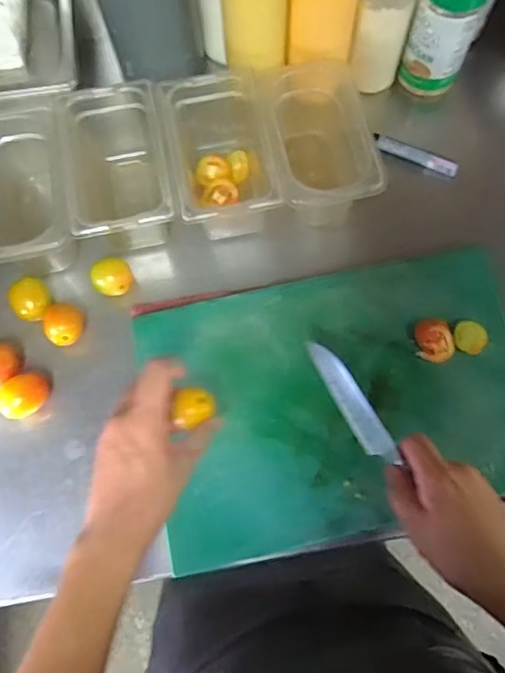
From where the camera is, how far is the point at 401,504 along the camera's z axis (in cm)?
46.6

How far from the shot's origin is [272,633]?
514 millimetres

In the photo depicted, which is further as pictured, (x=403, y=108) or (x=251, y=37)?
(x=403, y=108)

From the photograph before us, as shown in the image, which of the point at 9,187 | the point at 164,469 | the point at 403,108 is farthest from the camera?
the point at 403,108

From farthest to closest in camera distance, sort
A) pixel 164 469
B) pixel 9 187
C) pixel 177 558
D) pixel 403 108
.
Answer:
pixel 403 108
pixel 9 187
pixel 177 558
pixel 164 469

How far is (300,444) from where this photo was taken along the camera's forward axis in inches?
22.43

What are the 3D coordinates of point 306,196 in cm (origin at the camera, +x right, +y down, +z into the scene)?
(5.5, -14.3, 56.8)

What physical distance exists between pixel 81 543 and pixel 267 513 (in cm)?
18.5

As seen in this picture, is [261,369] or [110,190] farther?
[110,190]

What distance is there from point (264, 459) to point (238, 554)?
9.1cm

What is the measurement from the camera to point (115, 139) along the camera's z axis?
2.260 ft

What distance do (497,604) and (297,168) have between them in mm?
479

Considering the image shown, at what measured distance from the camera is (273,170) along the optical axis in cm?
56.5

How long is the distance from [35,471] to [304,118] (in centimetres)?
48.4

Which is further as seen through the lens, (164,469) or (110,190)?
(110,190)

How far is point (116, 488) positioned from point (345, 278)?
31.3cm

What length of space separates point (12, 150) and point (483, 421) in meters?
0.586

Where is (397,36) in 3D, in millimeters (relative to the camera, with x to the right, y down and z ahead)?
(164, -338, 621)

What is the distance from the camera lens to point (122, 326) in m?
0.637

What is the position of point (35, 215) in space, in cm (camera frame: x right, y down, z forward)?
(-25.8, -14.5, 67.7)

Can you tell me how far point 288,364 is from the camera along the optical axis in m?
0.591

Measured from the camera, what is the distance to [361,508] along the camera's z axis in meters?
0.550

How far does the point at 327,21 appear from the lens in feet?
1.926
